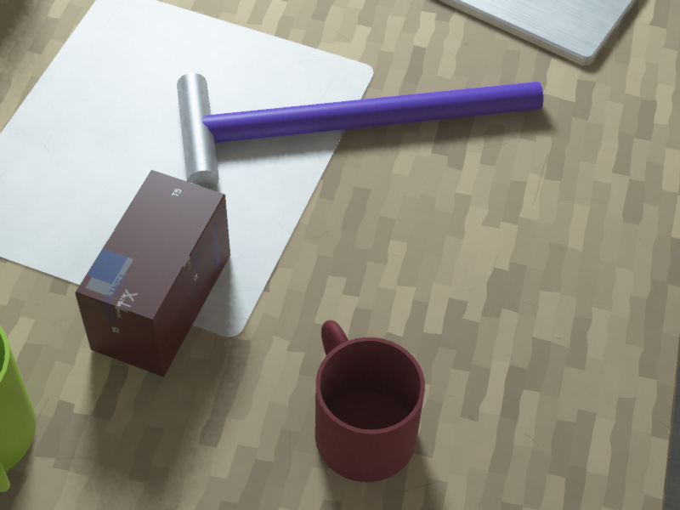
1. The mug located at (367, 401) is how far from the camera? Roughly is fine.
95 centimetres
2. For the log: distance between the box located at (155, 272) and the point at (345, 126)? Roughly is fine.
26 centimetres
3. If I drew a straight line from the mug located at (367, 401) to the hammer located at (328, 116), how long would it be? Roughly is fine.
27 centimetres
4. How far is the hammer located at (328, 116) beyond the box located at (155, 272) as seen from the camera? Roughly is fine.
17 centimetres
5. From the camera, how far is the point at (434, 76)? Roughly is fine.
115 centimetres
